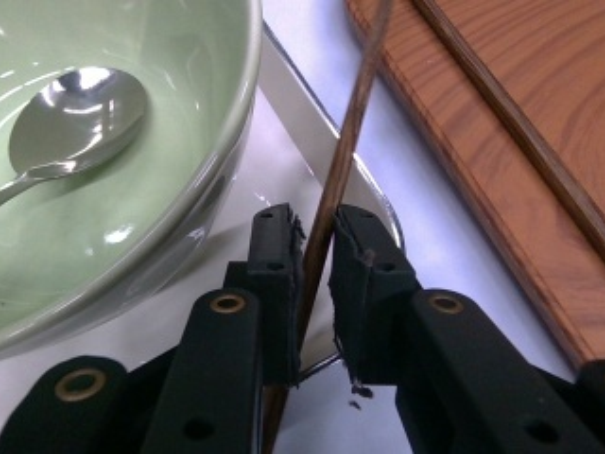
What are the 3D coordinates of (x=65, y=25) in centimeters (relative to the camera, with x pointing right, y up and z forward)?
(-7.3, 6.2, 12.1)

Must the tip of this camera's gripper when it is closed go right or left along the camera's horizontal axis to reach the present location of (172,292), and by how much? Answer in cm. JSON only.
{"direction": "left", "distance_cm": 4.0}

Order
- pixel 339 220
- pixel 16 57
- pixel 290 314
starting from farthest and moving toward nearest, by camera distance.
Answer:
1. pixel 16 57
2. pixel 339 220
3. pixel 290 314

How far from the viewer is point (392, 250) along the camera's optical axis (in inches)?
3.28

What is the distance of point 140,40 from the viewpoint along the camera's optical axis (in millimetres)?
126

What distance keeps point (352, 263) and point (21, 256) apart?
0.099m

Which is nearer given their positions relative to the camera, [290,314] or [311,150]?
[290,314]

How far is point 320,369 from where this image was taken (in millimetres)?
115

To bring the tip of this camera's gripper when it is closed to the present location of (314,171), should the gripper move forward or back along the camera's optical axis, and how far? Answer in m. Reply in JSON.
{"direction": "forward", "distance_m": 0.020}

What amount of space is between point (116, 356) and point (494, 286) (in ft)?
0.369

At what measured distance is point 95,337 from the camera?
11.5 cm

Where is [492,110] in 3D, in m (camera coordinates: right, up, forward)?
(0.064, 0.039, 0.143)

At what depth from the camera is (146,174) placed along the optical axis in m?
0.125

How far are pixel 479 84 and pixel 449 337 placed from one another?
0.112 m

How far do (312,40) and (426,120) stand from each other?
5.6cm

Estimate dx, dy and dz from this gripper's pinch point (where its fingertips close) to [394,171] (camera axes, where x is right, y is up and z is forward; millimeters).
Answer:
(28, 26, 23)

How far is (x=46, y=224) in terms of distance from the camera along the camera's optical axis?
0.120m

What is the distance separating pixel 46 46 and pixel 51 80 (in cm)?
1.0

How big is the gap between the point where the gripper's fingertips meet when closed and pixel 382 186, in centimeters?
3.9

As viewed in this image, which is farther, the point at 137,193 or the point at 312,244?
the point at 137,193

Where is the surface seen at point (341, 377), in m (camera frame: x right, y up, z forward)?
(0.011, -0.042, 0.116)

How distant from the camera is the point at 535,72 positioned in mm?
148

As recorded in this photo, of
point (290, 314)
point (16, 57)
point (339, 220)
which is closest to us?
point (290, 314)

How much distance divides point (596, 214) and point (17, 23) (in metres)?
0.183

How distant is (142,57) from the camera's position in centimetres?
12.9

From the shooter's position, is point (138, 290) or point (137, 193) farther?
point (137, 193)

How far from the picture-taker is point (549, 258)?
12.6 cm
